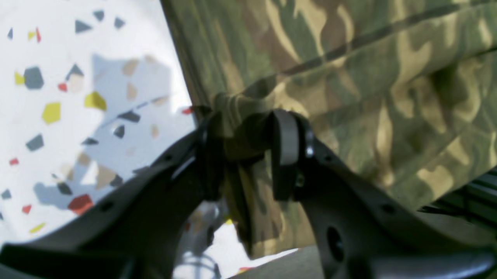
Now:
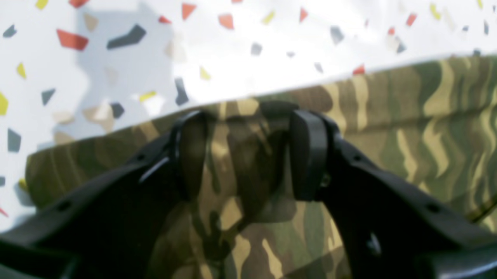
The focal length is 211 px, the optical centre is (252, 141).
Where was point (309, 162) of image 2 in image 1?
on the gripper
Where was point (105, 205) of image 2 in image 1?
on the gripper
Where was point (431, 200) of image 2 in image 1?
on the gripper
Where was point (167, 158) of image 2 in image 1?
on the gripper
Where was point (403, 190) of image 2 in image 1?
on the gripper
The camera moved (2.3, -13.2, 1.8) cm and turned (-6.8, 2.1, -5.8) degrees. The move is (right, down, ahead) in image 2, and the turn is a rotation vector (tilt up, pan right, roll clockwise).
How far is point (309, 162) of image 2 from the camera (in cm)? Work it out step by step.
In image 1: it moves with the camera, so can't triangulate
Estimated depth ≈ 8.3 cm
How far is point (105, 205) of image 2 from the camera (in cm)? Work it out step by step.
In image 1: it moves with the camera, so can't triangulate
Estimated depth ≈ 6.1 cm
